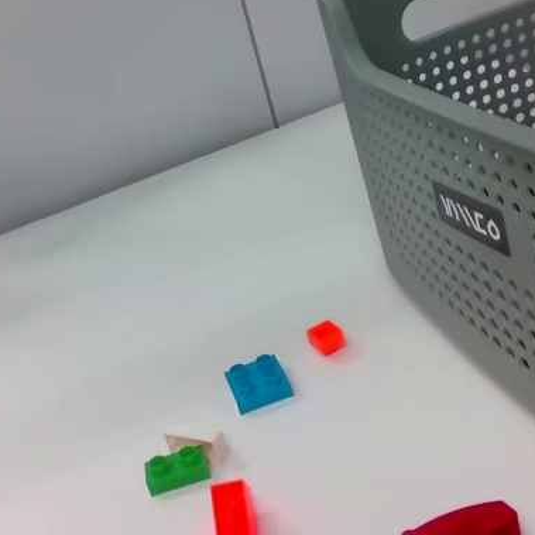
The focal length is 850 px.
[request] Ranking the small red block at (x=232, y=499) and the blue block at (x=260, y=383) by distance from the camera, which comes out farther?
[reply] Of the small red block at (x=232, y=499) and the blue block at (x=260, y=383), the more remote from the camera is the blue block.
